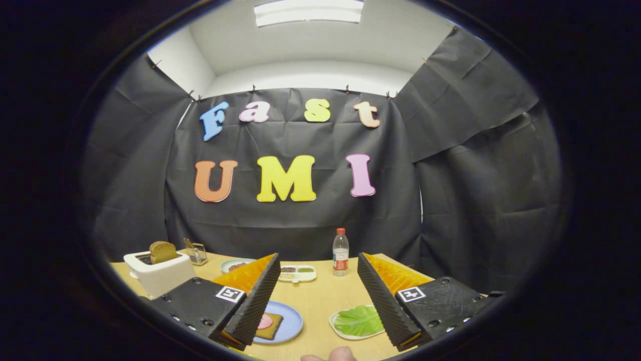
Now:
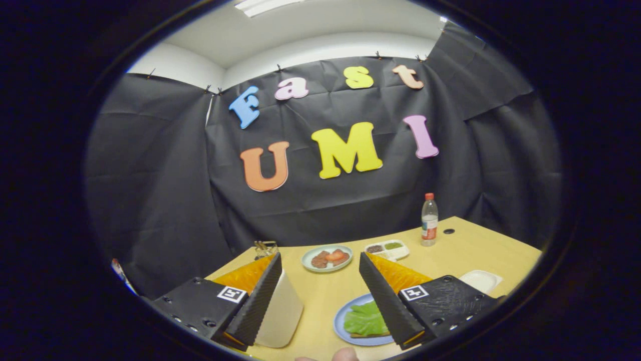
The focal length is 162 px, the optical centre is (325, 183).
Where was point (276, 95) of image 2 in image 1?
[240, 115]
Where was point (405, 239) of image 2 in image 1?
[319, 267]
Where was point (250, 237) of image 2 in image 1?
[189, 241]
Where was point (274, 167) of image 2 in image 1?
[220, 182]
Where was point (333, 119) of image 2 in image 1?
[281, 148]
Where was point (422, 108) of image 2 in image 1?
[370, 147]
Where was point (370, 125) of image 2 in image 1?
[312, 159]
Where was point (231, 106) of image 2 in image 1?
[202, 116]
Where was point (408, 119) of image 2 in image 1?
[351, 157]
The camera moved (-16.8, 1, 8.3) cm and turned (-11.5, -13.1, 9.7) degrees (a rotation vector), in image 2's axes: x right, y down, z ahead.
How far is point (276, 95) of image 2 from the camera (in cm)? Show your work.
Match in image 1: (240, 115)
Lens distortion: too large to triangulate
Estimated depth: about 91.3 cm
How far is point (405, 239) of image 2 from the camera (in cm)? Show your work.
Match in image 1: (319, 267)
Lens distortion: too large to triangulate
Estimated depth: about 60.1 cm
